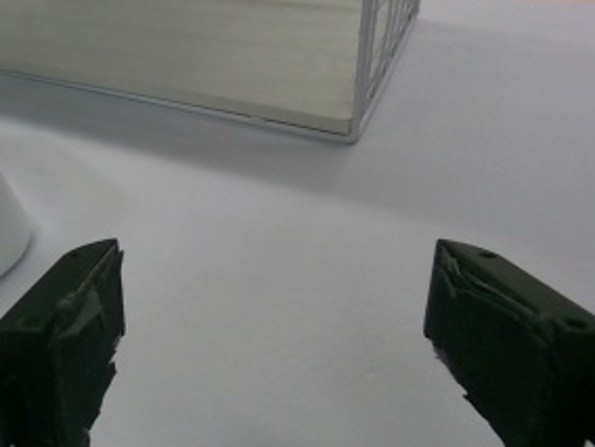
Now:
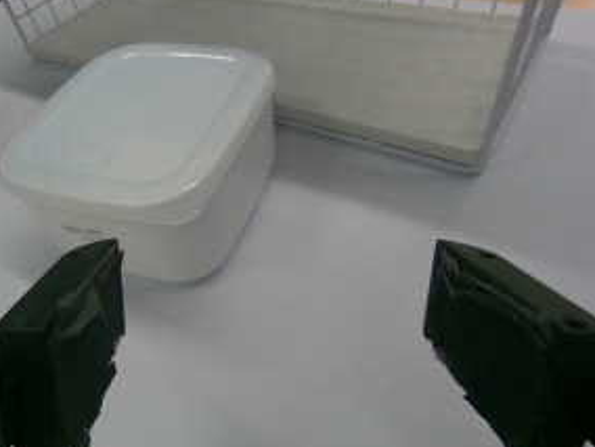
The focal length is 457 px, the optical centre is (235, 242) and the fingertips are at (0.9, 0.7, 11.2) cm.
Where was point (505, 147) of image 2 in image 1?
[381, 116]
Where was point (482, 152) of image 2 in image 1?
[355, 120]
